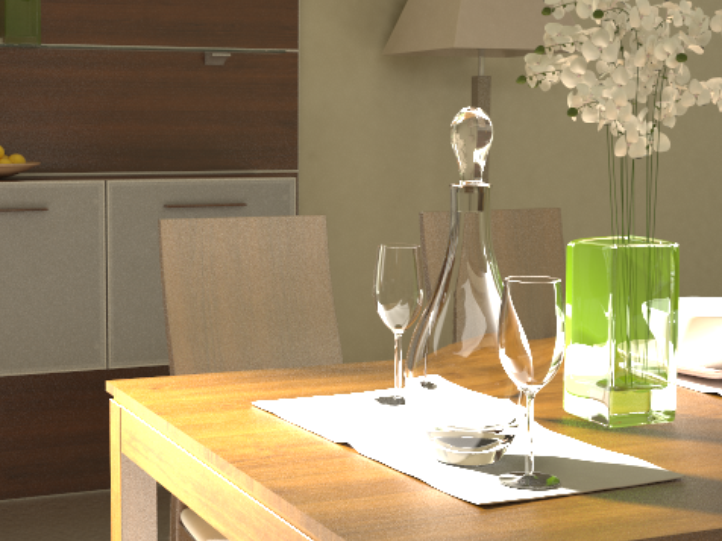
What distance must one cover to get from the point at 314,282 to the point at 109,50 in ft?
5.47

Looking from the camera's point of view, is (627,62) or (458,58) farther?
(458,58)

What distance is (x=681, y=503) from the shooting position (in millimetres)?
1501

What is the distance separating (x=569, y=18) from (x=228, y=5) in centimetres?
111

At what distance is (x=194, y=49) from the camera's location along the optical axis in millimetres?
4100

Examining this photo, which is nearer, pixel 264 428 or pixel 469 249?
pixel 469 249

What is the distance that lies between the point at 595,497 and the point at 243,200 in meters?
2.72

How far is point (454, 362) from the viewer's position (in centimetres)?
158

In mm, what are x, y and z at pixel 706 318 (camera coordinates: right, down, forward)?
(541, 76, 2170)

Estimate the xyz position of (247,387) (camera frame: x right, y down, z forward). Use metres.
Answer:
(-0.18, 0.18, 2.11)

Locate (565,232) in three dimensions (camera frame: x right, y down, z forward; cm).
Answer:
(76, -14, 512)

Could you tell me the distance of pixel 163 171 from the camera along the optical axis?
4.36 m

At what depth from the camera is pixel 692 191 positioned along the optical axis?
536cm

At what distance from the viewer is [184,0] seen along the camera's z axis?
434cm

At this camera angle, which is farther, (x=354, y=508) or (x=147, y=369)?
(x=147, y=369)

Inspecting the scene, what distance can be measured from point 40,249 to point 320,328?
146 centimetres

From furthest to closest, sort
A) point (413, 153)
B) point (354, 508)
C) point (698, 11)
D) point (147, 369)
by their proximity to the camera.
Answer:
1. point (413, 153)
2. point (147, 369)
3. point (698, 11)
4. point (354, 508)

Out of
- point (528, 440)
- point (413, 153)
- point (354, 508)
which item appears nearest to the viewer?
point (354, 508)

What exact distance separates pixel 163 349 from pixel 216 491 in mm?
2396

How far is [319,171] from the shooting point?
465 centimetres

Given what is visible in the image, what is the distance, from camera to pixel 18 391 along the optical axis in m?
4.22

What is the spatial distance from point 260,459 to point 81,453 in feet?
9.24

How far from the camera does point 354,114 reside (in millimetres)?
4687
